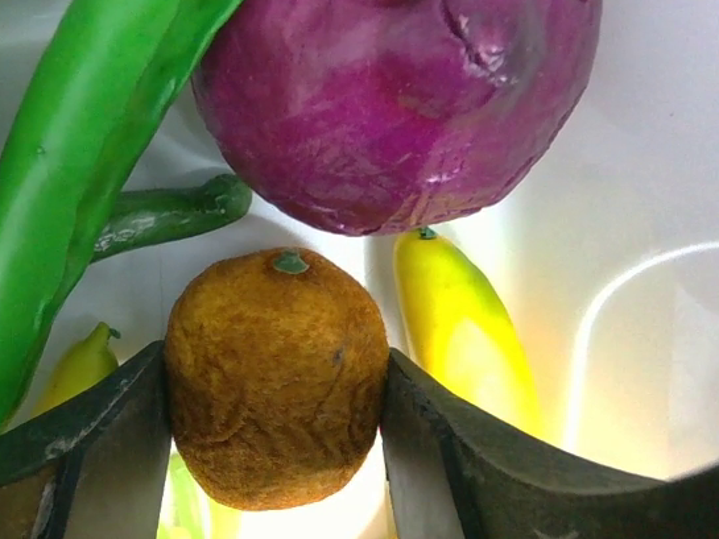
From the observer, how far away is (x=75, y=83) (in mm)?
76

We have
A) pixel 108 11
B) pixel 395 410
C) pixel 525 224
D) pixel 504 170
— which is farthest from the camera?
pixel 525 224

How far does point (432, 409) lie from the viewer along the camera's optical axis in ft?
0.327

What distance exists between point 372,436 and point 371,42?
0.279 feet

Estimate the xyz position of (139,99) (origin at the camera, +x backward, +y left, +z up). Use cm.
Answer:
(-8.0, 3.2, 2.5)

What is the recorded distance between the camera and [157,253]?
0.133 meters

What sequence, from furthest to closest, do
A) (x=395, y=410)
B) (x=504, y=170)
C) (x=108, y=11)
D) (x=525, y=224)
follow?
(x=525, y=224), (x=395, y=410), (x=504, y=170), (x=108, y=11)

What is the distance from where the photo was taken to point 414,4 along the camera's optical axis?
7.7 cm

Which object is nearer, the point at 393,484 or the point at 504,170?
the point at 504,170

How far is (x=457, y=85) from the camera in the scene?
81mm

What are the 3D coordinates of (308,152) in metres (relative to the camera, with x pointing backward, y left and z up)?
(-0.090, 0.008, 0.018)

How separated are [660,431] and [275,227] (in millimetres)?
100

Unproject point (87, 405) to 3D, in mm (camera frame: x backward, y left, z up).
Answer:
(-93, 47, -24)

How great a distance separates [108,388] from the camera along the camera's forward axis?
103mm

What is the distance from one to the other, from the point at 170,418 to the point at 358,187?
0.234 ft

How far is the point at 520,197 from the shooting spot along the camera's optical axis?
0.145 meters

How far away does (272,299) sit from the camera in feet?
0.380

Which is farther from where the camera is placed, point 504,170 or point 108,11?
point 504,170

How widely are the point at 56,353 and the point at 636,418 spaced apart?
139mm

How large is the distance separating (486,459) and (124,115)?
2.74 inches

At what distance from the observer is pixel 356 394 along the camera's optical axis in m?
0.119
